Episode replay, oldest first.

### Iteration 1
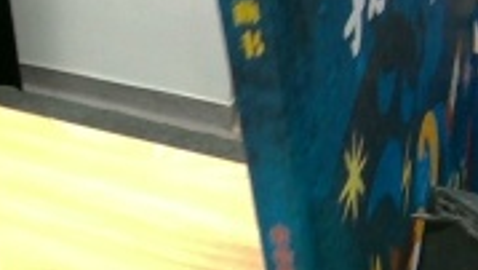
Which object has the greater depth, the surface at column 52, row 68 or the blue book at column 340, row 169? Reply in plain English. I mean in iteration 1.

Depth comparison of the surface at column 52, row 68 and the blue book at column 340, row 169: the farther is the surface at column 52, row 68.

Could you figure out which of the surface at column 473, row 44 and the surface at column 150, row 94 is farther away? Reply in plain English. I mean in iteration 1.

Between the surface at column 473, row 44 and the surface at column 150, row 94, the object deeper in the scene is the surface at column 150, row 94.


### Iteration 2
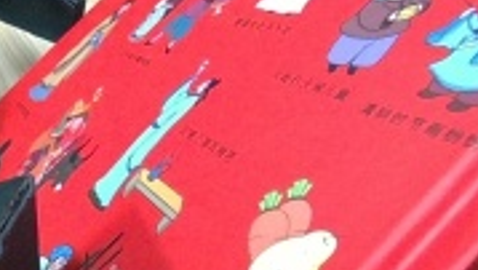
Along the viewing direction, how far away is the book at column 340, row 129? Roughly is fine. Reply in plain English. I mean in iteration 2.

From where the picture was taken, the book at column 340, row 129 is about 0.08 metres away.


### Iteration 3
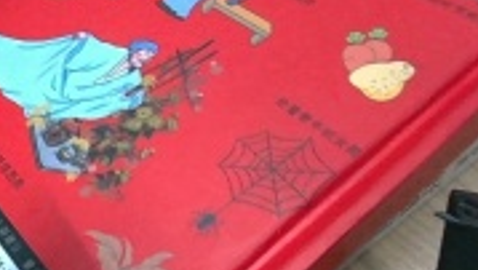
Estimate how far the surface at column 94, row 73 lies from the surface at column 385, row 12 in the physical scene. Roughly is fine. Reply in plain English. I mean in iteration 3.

The straight-line distance between the surface at column 385, row 12 and the surface at column 94, row 73 is 0.06 metres.

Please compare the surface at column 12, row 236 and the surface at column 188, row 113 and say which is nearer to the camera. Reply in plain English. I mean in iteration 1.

Between the surface at column 188, row 113 and the surface at column 12, row 236, the nearer to the camera turns out to be the surface at column 12, row 236.


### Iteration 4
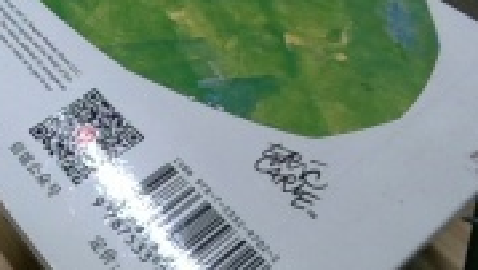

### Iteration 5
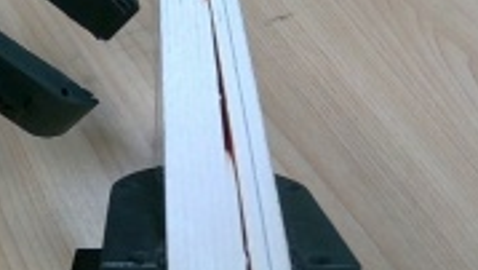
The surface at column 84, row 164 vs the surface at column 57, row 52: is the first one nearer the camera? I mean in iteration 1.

Yes

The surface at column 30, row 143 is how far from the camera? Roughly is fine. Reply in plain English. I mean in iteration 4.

The surface at column 30, row 143 has a depth from the camera of 0.10 metres.

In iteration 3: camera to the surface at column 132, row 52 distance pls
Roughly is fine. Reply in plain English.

The surface at column 132, row 52 has a depth from the camera of 0.12 metres.

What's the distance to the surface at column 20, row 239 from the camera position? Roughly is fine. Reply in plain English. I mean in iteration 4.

The depth of the surface at column 20, row 239 is 0.10 metres.

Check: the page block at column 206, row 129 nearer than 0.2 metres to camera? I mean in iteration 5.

Yes

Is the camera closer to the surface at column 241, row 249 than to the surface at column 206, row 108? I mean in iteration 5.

Yes

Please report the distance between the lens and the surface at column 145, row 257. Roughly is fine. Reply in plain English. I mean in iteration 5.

Seen from the camera, the surface at column 145, row 257 lies at a depth of 0.08 metres.

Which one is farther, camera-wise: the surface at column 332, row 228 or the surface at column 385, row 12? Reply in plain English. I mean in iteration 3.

Of the surface at column 332, row 228 and the surface at column 385, row 12, the one with the larger depth is the surface at column 385, row 12.

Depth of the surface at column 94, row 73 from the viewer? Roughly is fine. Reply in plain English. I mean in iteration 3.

The surface at column 94, row 73 is at a depth of 0.12 metres.

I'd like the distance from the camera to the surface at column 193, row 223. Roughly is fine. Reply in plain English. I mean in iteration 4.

Relative to the camera, the surface at column 193, row 223 sits at a depth of 0.09 metres.

